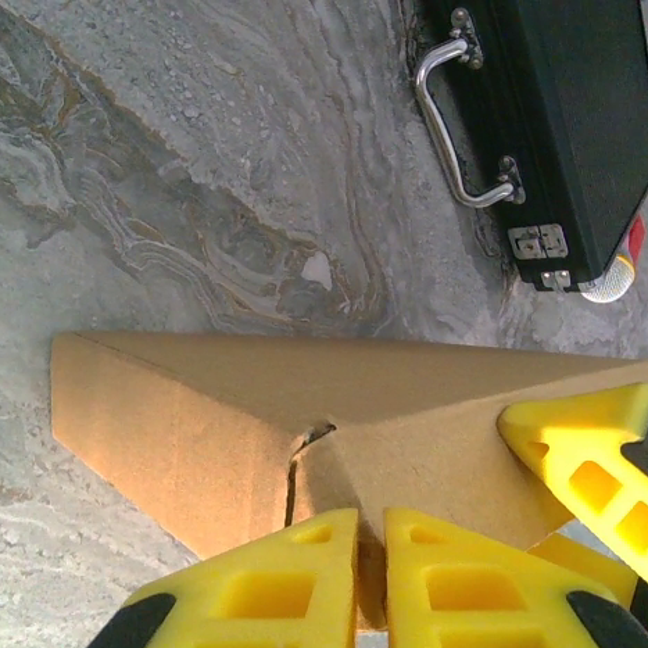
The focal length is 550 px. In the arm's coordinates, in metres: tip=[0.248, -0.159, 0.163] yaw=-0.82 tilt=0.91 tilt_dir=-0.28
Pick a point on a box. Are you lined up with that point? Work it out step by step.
Box: pixel (233, 437)
Going straight down, the gripper lands at: (231, 488)
Gap right in the image ≈ -0.003 m
Gap up in the image ≈ 0.013 m
Image right, in the arm's axes = (cos(yaw), sin(yaw)) = (cos(-0.82), sin(-0.82)) = (0.682, -0.731)
Image up, in the arm's axes = (-sin(yaw), cos(yaw)) = (0.731, 0.682)
Move = gap right × image right + gap up × image up = -0.003 × (0.682, -0.731) + 0.013 × (0.731, 0.682) = (0.007, 0.011) m
Goal = tip + move = (0.248, -0.159) + (0.007, 0.011) = (0.255, -0.148) m
Distance to move = √(0.007² + 0.011²) = 0.013 m
Lined up (within 0.02 m)? 0.013 < 0.02, so yes
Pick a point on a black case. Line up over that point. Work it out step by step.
Black case: pixel (561, 96)
Going straight down, the gripper lands at: (231, 488)
Gap right in the image ≈ 0.271 m
Gap up in the image ≈ 0.176 m
Image right, in the arm's axes = (cos(yaw), sin(yaw)) = (cos(-0.82), sin(-0.82)) = (0.682, -0.731)
Image up, in the arm's axes = (-sin(yaw), cos(yaw)) = (0.731, 0.682)
Move = gap right × image right + gap up × image up = 0.271 × (0.682, -0.731) + 0.176 × (0.731, 0.682) = (0.313, -0.078) m
Goal = tip + move = (0.248, -0.159) + (0.313, -0.078) = (0.561, -0.237) m
Distance to move = √(0.313² + (-0.078)²) = 0.323 m
Already lined up (within 0.02 m)? 0.323 ≥ 0.02, so no
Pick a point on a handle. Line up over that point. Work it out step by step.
Handle: pixel (455, 49)
Going straight down, the gripper lands at: (231, 488)
Gap right in the image ≈ 0.208 m
Gap up in the image ≈ 0.195 m
Image right, in the arm's axes = (cos(yaw), sin(yaw)) = (cos(-0.82), sin(-0.82)) = (0.682, -0.731)
Image up, in the arm's axes = (-sin(yaw), cos(yaw)) = (0.731, 0.682)
Move = gap right × image right + gap up × image up = 0.208 × (0.682, -0.731) + 0.195 × (0.731, 0.682) = (0.284, -0.019) m
Goal = tip + move = (0.248, -0.159) + (0.284, -0.019) = (0.532, -0.178) m
Distance to move = √(0.284² + (-0.019)²) = 0.285 m
Already lined up (within 0.02 m)? 0.285 ≥ 0.02, so no
